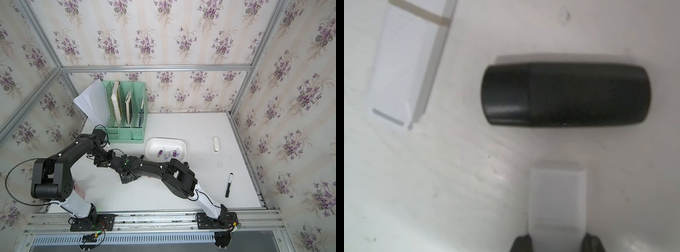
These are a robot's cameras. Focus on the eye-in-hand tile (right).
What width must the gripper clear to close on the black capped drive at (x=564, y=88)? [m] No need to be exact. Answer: roughly 0.02m
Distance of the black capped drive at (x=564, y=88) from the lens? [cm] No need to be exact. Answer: roughly 8cm
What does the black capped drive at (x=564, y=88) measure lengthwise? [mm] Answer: roughly 52mm
